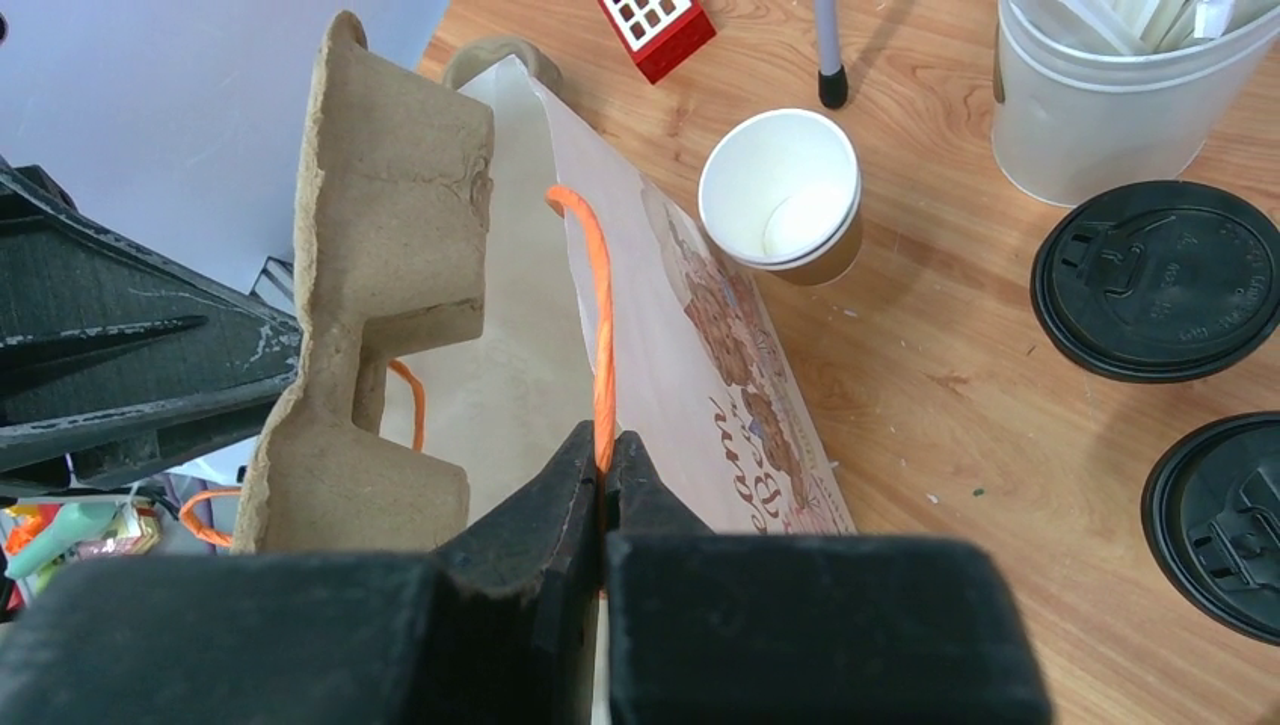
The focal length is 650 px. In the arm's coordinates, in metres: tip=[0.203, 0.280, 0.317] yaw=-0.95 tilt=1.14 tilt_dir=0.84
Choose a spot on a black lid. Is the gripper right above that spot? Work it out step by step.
Black lid: pixel (1158, 260)
Spot straight below the gripper: (842, 475)
Offset right in the picture ≈ 0.155 m
Offset up in the picture ≈ 0.083 m
Picture right, in the arm's axes = (cos(yaw), sin(yaw)) = (cos(-0.95), sin(-0.95)) = (0.582, -0.813)
Picture up, in the arm's axes = (-sin(yaw), cos(yaw)) = (0.813, 0.582)
Move = offset right × picture right + offset up × picture up = 0.155 × (0.582, -0.813) + 0.083 × (0.813, 0.582) = (0.158, -0.078) m
New position = tip + move = (0.203, 0.280) + (0.158, -0.078) = (0.361, 0.202) m
Length of the move = √(0.158² + (-0.078)²) = 0.176 m
Lined up (within 0.02 m)? 0.176 ≥ 0.02, so no
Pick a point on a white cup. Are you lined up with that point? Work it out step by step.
White cup: pixel (779, 188)
Spot straight below the gripper: (842, 475)
Offset right in the picture ≈ -0.006 m
Offset up in the picture ≈ 0.159 m
Picture right, in the arm's axes = (cos(yaw), sin(yaw)) = (cos(-0.95), sin(-0.95)) = (0.582, -0.813)
Picture up, in the arm's axes = (-sin(yaw), cos(yaw)) = (0.813, 0.582)
Move = offset right × picture right + offset up × picture up = -0.006 × (0.582, -0.813) + 0.159 × (0.813, 0.582) = (0.126, 0.097) m
New position = tip + move = (0.203, 0.280) + (0.126, 0.097) = (0.329, 0.377) m
Length of the move = √(0.126² + 0.097²) = 0.159 m
Lined up (within 0.02 m)? 0.159 ≥ 0.02, so no
